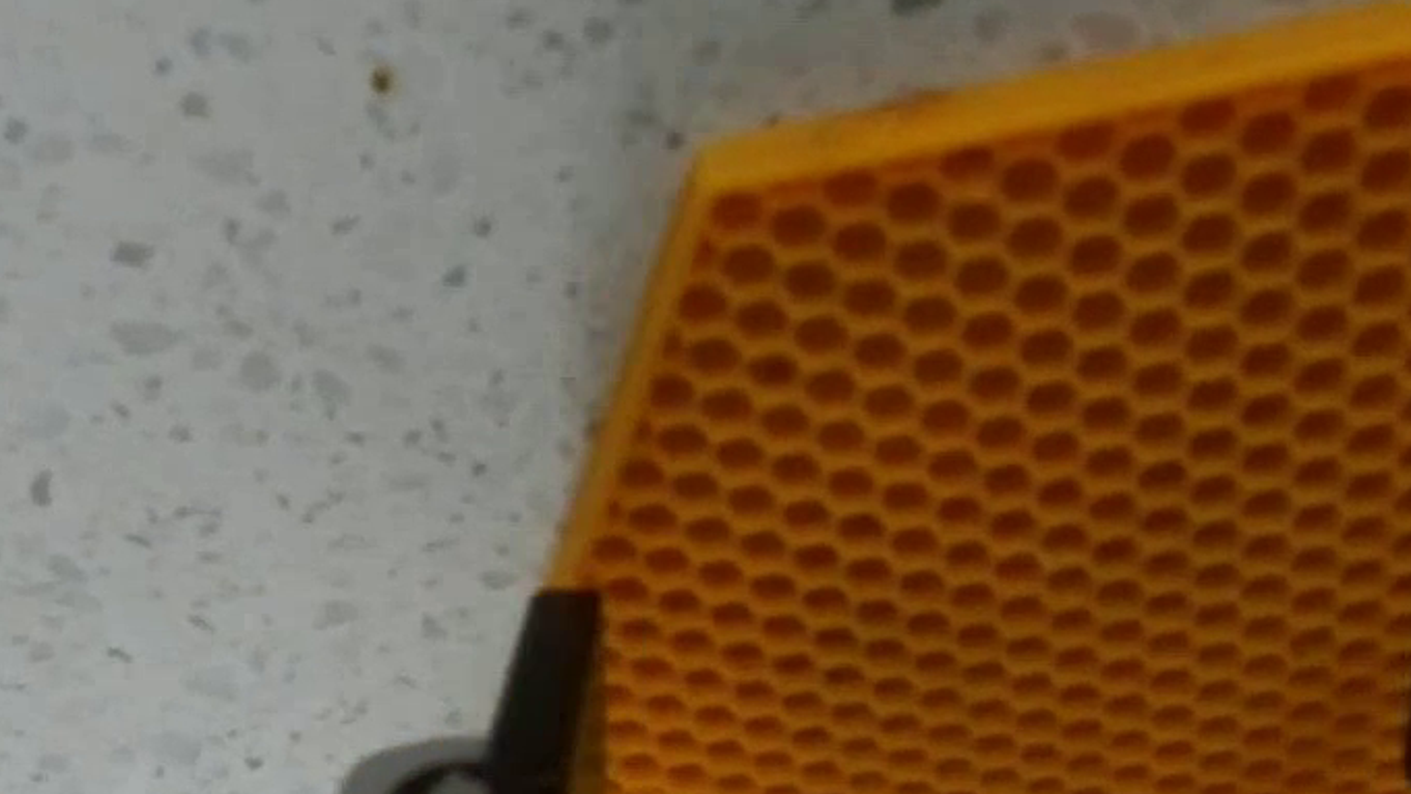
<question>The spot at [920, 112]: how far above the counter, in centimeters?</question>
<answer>0.0</answer>
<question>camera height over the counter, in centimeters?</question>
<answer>12.6</answer>
